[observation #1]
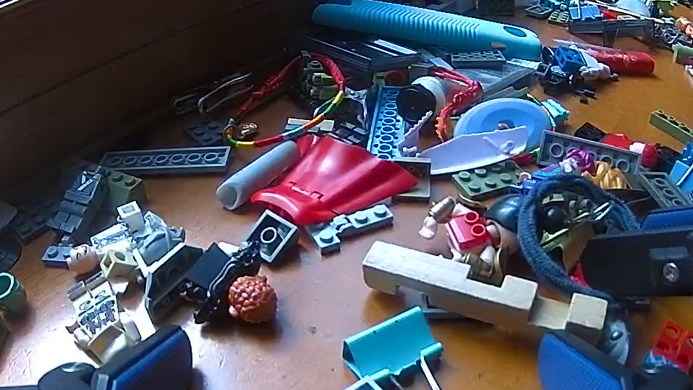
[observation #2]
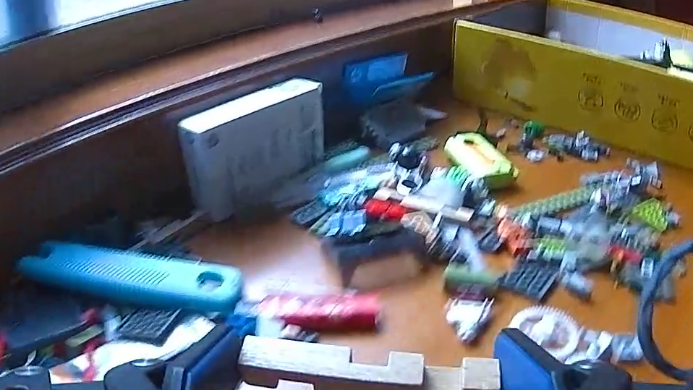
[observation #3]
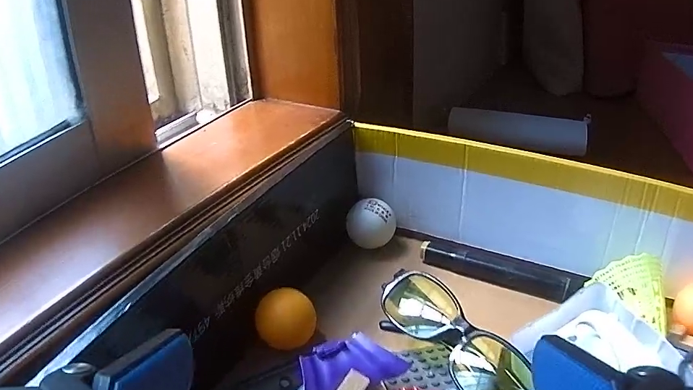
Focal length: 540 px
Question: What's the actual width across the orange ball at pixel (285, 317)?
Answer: about 41 millimetres

